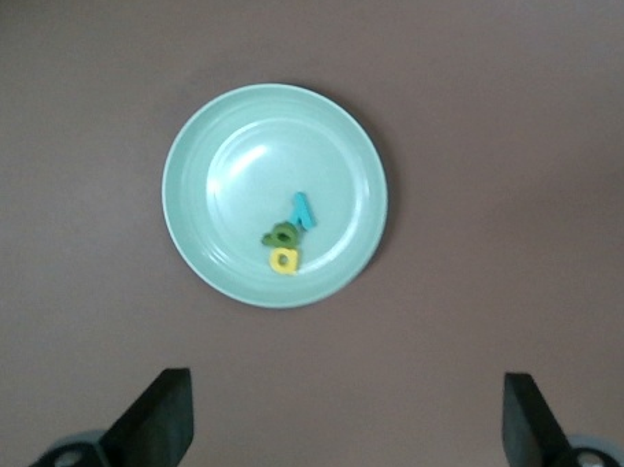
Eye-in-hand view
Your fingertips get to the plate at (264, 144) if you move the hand 9.7 cm to the left, 6.5 cm up and 32.3 cm forward.
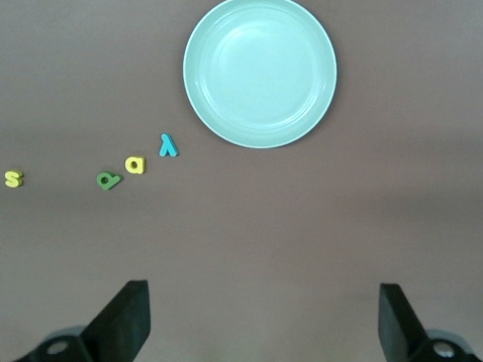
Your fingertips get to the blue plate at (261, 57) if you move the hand 2.8 cm to the left, 13.9 cm up and 37.4 cm forward.
